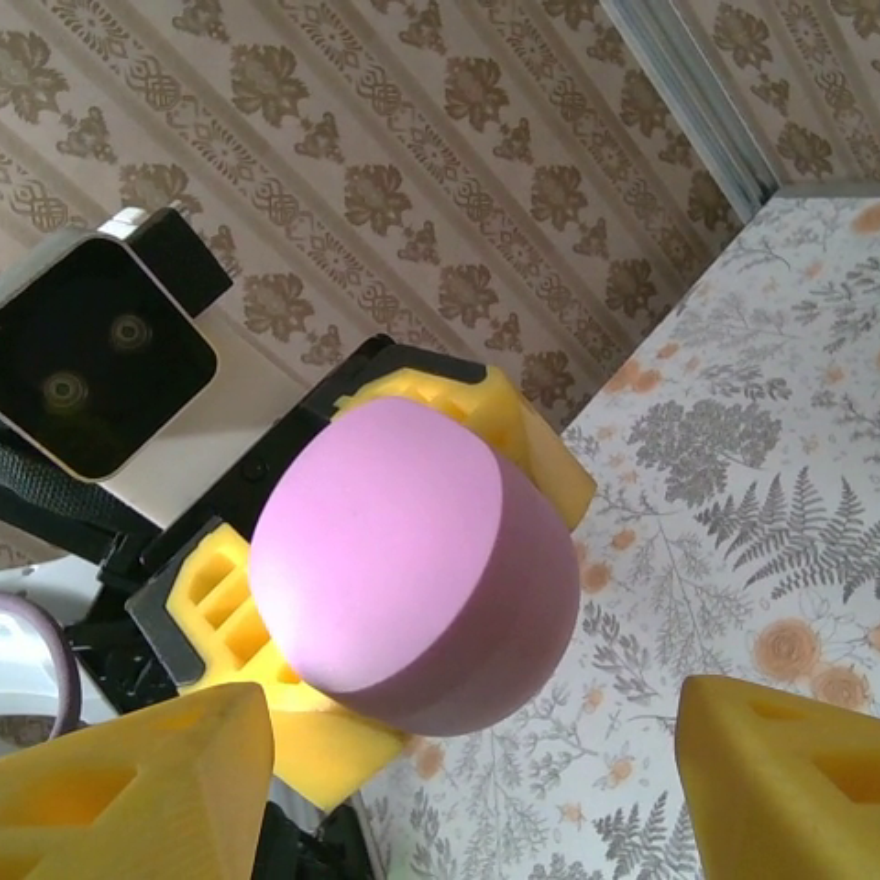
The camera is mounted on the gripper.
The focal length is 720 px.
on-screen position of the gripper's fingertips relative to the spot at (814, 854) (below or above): above
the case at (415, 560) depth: 0.09 meters
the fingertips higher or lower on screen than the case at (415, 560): lower
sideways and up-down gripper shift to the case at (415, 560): left: 0.01 meters, then up: 0.02 meters
